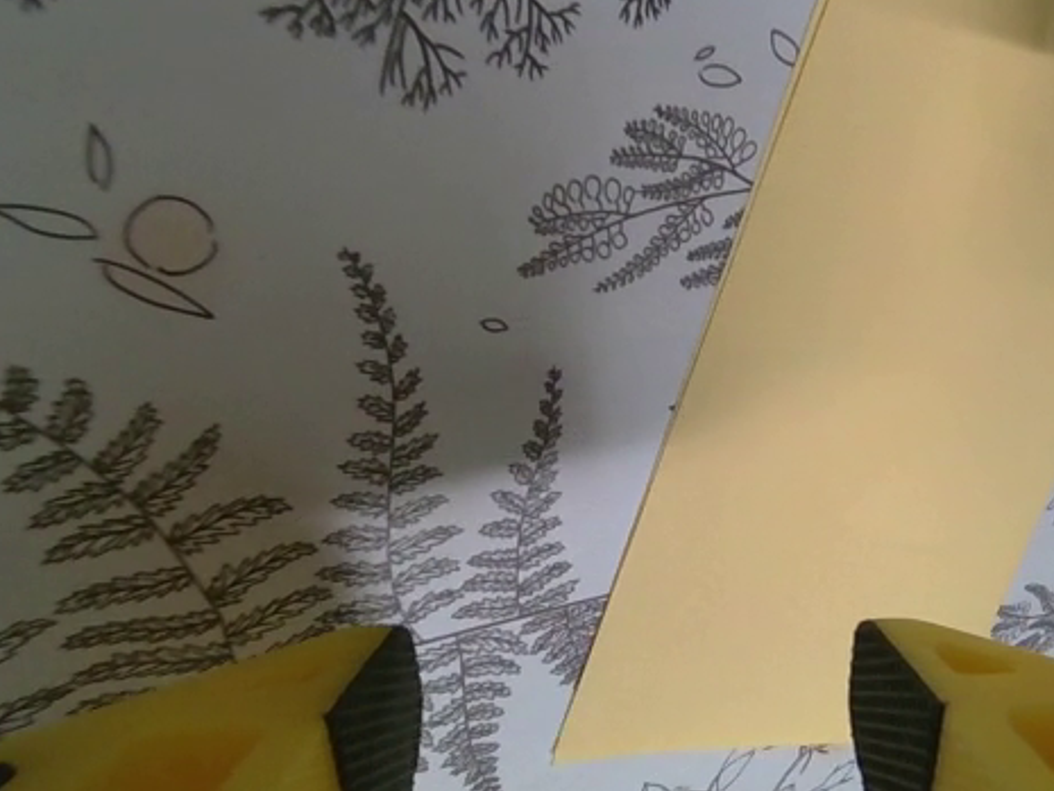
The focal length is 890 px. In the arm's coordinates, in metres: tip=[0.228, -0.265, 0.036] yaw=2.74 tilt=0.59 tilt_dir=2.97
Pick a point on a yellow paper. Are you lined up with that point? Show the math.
Yellow paper: pixel (919, 309)
Where the gripper would land: (536, 566)
Gap right in the picture ≈ 0.066 m
Gap up in the picture ≈ 0.023 m
Picture right, in the arm's axes = (cos(yaw), sin(yaw)) = (cos(2.74), sin(2.74)) = (-0.920, 0.391)
Picture up, in the arm's axes = (-sin(yaw), cos(yaw)) = (-0.391, -0.920)
Move = gap right × picture right + gap up × picture up = 0.066 × (-0.920, 0.391) + 0.023 × (-0.391, -0.920) = (-0.070, 0.005) m
Goal = tip + move = (0.228, -0.265) + (-0.070, 0.005) = (0.158, -0.260) m
Length of the move = √((-0.070)² + 0.005²) = 0.070 m
Lined up (within 0.02 m)? 0.070 ≥ 0.02, so no
